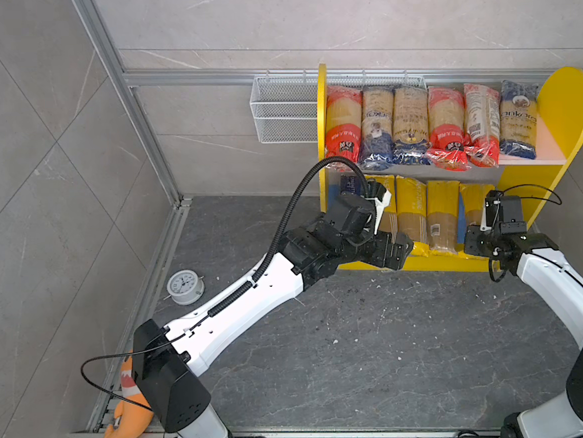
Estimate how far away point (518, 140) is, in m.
0.720
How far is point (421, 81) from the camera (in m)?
0.919
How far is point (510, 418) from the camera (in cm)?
68.4
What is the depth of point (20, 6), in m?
0.649
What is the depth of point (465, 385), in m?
0.847
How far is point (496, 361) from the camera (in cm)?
88.5
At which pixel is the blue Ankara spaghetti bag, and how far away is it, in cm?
(517, 114), 78.1 cm
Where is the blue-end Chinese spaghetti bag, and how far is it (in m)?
(412, 142), 0.716 m
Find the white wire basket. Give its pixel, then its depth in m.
(280, 105), 0.923 m
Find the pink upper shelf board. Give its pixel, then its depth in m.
(547, 153), 0.735 m
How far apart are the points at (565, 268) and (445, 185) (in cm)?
50.4
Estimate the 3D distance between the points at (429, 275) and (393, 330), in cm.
20.1
